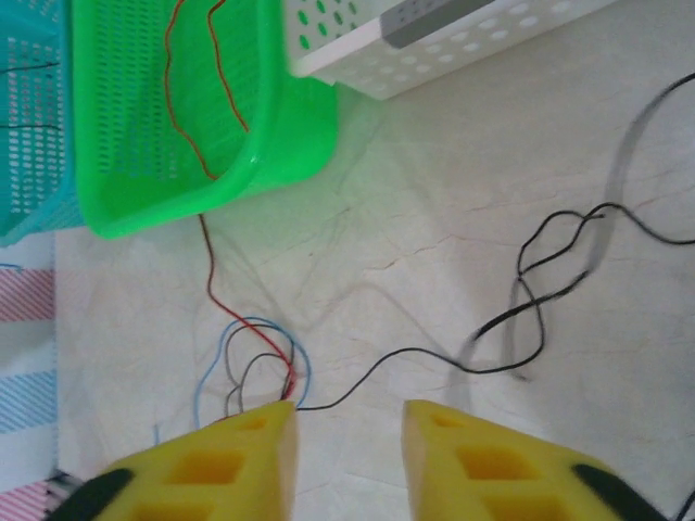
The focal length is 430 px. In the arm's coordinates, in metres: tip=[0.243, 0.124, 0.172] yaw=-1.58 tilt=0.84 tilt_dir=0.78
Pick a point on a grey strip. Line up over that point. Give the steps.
Grey strip: pixel (411, 21)
Where the gripper would land: (544, 350)
Error right in the image: about -0.023 m
Error up in the image: about 0.146 m
Image right, in the arm's axes = (cos(yaw), sin(yaw)) = (cos(-1.58), sin(-1.58)) = (-0.009, -1.000)
Image up, in the arm's axes = (-sin(yaw), cos(yaw)) = (1.000, -0.009)
Move = error right * image right + error up * image up = -0.023 * (-0.009, -1.000) + 0.146 * (1.000, -0.009) = (0.146, 0.022) m
Goal = tip + move = (0.243, 0.124) + (0.146, 0.022) = (0.389, 0.146) m
Length of the move = sqrt(0.146^2 + 0.022^2) = 0.148 m
Lined up to begin with (within 0.02 m)? 0.148 >= 0.02, so no
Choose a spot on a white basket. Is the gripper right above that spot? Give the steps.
White basket: pixel (345, 42)
Where the gripper would land: (544, 350)
Error right in the image: about -0.057 m
Error up in the image: about 0.149 m
Image right, in the arm's axes = (cos(yaw), sin(yaw)) = (cos(-1.58), sin(-1.58)) = (-0.009, -1.000)
Image up, in the arm's axes = (-sin(yaw), cos(yaw)) = (1.000, -0.009)
Move = error right * image right + error up * image up = -0.057 * (-0.009, -1.000) + 0.149 * (1.000, -0.009) = (0.150, 0.056) m
Goal = tip + move = (0.243, 0.124) + (0.150, 0.056) = (0.393, 0.180) m
Length of the move = sqrt(0.150^2 + 0.056^2) = 0.160 m
Lined up (within 0.02 m)? 0.160 >= 0.02, so no
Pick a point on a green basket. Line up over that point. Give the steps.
Green basket: pixel (141, 176)
Where the gripper would land: (544, 350)
Error right in the image: about -0.335 m
Error up in the image: about 0.149 m
Image right, in the arm's axes = (cos(yaw), sin(yaw)) = (cos(-1.58), sin(-1.58)) = (-0.009, -1.000)
Image up, in the arm's axes = (-sin(yaw), cos(yaw)) = (1.000, -0.009)
Move = error right * image right + error up * image up = -0.335 * (-0.009, -1.000) + 0.149 * (1.000, -0.009) = (0.152, 0.334) m
Goal = tip + move = (0.243, 0.124) + (0.152, 0.334) = (0.395, 0.458) m
Length of the move = sqrt(0.152^2 + 0.334^2) = 0.367 m
Lined up to begin with (within 0.02 m)? 0.367 >= 0.02, so no
